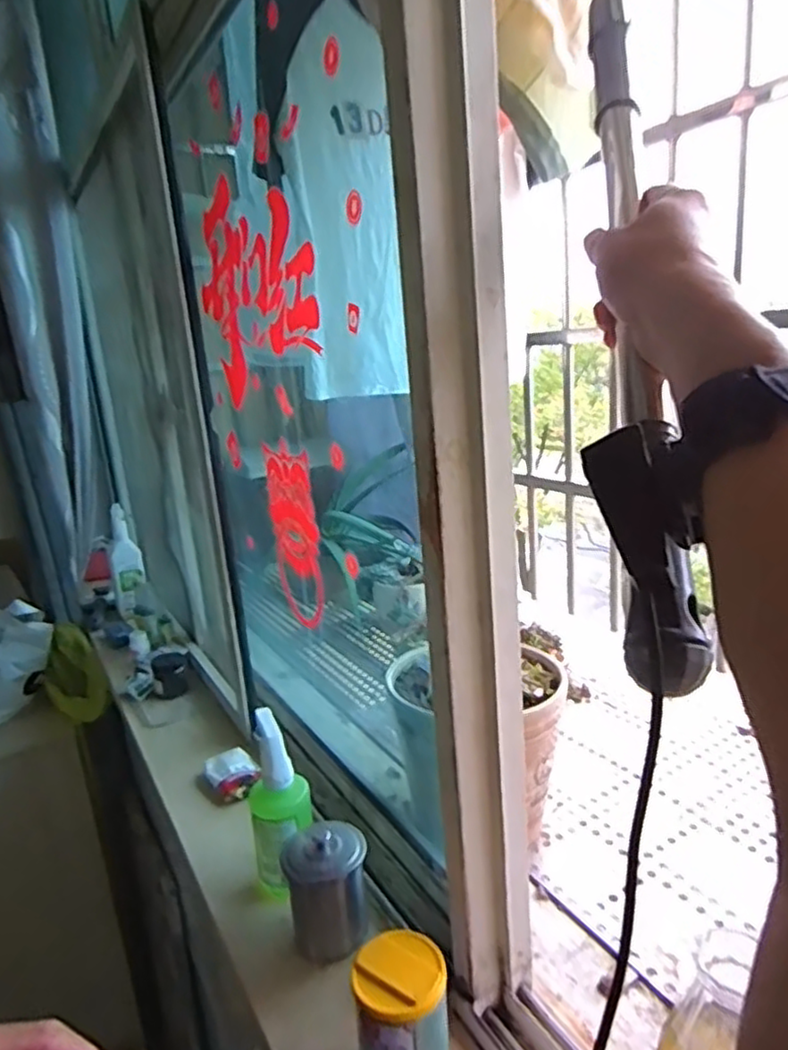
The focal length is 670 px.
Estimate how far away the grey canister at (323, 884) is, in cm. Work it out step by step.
Opposite edges: (322, 820), (322, 965)
Physical size ≈ 13.5 cm
Apparent size = 965 - 820 = 145 px
Distance = focal length × physical size / apparent size = 670 × 13.5 / 145 = 62.4 cm
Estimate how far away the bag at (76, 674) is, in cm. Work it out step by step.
Opposite edges: (54, 624), (97, 719)
Physical size ≈ 22.1 cm
Apparent size = √((97 - 54)² + (719 - 624)²) = 104 px
Distance = focal length × physical size / apparent size = 670 × 22.1 / 104 = 142.4 cm
